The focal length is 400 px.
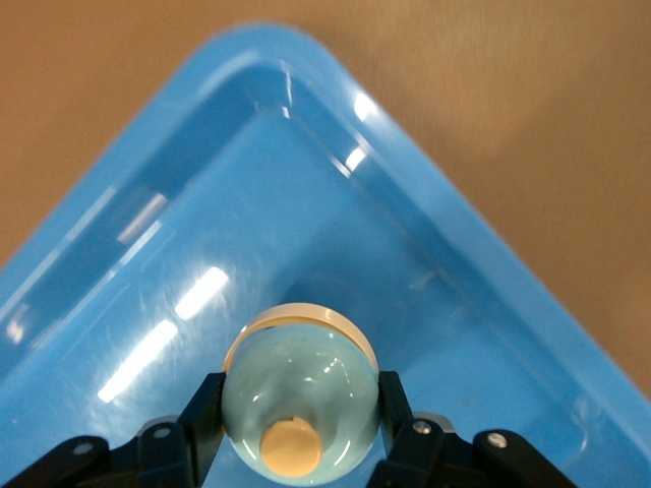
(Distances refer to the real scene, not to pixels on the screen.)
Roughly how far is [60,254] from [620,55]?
246 mm

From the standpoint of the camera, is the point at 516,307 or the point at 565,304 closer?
the point at 516,307

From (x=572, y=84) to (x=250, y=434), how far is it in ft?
0.612

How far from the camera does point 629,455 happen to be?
16.3cm

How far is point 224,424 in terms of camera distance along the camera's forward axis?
0.451ft

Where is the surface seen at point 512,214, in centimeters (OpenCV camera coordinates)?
(8.2, -1.4, 17.5)

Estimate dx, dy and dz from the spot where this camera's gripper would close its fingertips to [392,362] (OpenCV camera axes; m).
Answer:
(0.042, -0.004, 0.023)

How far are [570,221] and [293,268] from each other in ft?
0.413

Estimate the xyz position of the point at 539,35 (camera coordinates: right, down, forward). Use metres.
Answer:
(0.089, -0.088, 0.163)

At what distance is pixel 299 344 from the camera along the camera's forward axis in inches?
5.20

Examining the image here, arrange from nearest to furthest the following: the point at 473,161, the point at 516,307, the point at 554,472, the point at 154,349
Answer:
the point at 554,472 → the point at 516,307 → the point at 473,161 → the point at 154,349

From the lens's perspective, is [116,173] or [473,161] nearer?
[116,173]

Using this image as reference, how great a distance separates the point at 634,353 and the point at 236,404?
179 millimetres

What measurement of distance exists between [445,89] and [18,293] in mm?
200

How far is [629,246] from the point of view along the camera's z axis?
0.173m

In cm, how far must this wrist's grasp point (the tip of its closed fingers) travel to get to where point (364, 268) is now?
5.9

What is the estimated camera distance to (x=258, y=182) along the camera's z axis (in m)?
0.179

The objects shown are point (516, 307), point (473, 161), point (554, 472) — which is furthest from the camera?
point (473, 161)

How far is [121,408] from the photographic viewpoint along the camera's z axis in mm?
201

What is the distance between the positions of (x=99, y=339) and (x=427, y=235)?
0.550 feet

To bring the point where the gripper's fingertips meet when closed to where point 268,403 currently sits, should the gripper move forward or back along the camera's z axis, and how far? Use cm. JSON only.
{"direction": "back", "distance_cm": 3.8}

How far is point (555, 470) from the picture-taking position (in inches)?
3.67

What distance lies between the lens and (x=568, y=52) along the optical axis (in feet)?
0.537

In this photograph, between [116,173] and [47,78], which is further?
[47,78]

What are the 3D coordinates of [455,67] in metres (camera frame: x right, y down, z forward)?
(0.055, -0.077, 0.168)

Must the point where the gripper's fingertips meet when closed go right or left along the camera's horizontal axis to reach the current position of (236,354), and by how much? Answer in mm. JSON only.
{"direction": "left", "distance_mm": 23}

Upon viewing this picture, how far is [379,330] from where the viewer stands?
18.5cm
